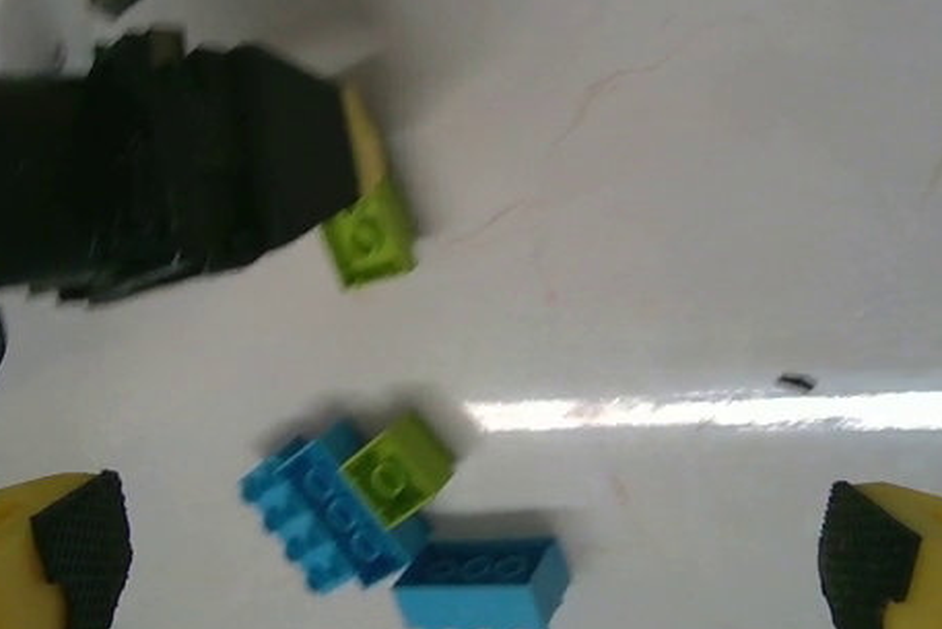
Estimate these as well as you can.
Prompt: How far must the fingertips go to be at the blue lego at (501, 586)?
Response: About 22.7 centimeters.

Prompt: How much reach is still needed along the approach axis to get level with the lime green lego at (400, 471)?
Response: About 17.1 centimeters.

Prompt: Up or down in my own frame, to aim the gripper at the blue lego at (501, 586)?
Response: Down.

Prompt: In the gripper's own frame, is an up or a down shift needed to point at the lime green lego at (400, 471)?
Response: Down.

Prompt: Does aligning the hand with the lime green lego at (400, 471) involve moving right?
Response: No.

